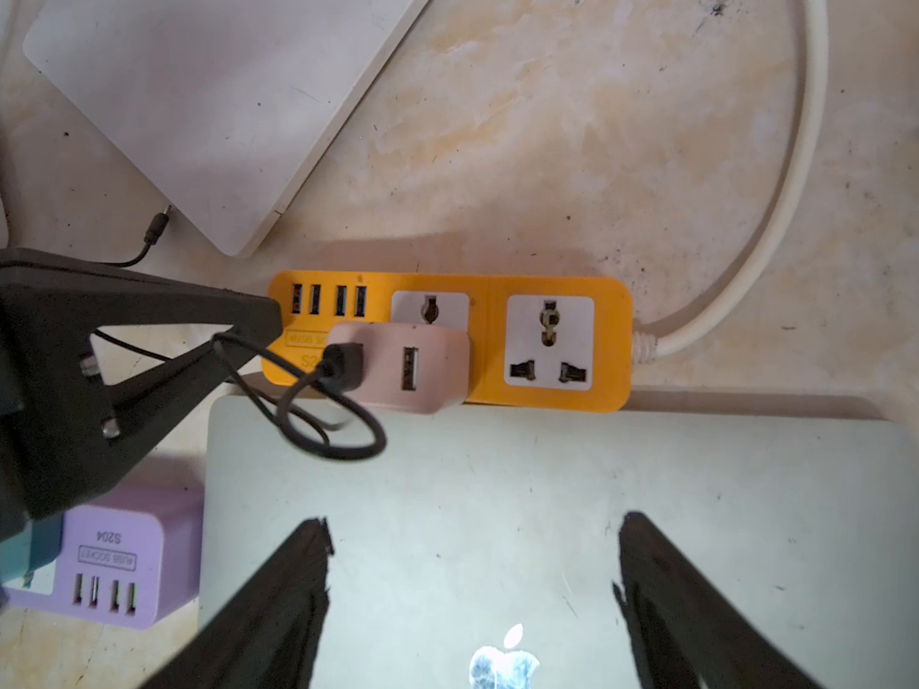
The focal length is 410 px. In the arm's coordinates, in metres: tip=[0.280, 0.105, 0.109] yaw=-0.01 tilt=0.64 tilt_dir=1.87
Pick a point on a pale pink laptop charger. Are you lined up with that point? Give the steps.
Pale pink laptop charger: pixel (405, 366)
Where the gripper would land if lowered vertically: (512, 476)
Gap right in the picture ≈ -0.025 m
Gap up in the picture ≈ 0.041 m
Picture right, in the arm's axes = (cos(yaw), sin(yaw)) = (cos(-0.01), sin(-0.01)) = (1.000, -0.010)
Picture up, in the arm's axes = (-sin(yaw), cos(yaw)) = (0.010, 1.000)
Move = gap right × picture right + gap up × picture up = -0.025 × (1.000, -0.010) + 0.041 × (0.010, 1.000) = (-0.025, 0.041) m
Target = tip + move = (0.280, 0.105) + (-0.025, 0.041) = (0.255, 0.146) m
Distance to move = √((-0.025)² + 0.041²) = 0.048 m
Lined up (within 0.02 m)? 0.048 ≥ 0.02, so no
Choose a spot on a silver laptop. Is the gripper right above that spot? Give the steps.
Silver laptop: pixel (576, 465)
Where the gripper would land if lowered vertically: (512, 476)
Gap right in the picture ≈ 0.026 m
Gap up in the picture ≈ 0.005 m
Picture right, in the arm's axes = (cos(yaw), sin(yaw)) = (cos(-0.01), sin(-0.01)) = (1.000, -0.010)
Picture up, in the arm's axes = (-sin(yaw), cos(yaw)) = (0.010, 1.000)
Move = gap right × picture right + gap up × picture up = 0.026 × (1.000, -0.010) + 0.005 × (0.010, 1.000) = (0.026, 0.005) m
Target = tip + move = (0.280, 0.105) + (0.026, 0.005) = (0.306, 0.110) m
Distance to move = √(0.026² + 0.005²) = 0.026 m
Lined up (within 0.02 m)? 0.026 ≥ 0.02, so no
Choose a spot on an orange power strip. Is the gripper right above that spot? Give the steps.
Orange power strip: pixel (612, 338)
Where the gripper would land if lowered vertically: (512, 476)
Gap right in the picture ≈ 0.039 m
Gap up in the picture ≈ 0.052 m
Picture right, in the arm's axes = (cos(yaw), sin(yaw)) = (cos(-0.01), sin(-0.01)) = (1.000, -0.010)
Picture up, in the arm's axes = (-sin(yaw), cos(yaw)) = (0.010, 1.000)
Move = gap right × picture right + gap up × picture up = 0.039 × (1.000, -0.010) + 0.052 × (0.010, 1.000) = (0.040, 0.052) m
Target = tip + move = (0.280, 0.105) + (0.040, 0.052) = (0.320, 0.157) m
Distance to move = √(0.040² + 0.052²) = 0.066 m
Lined up (within 0.02 m)? 0.066 ≥ 0.02, so no
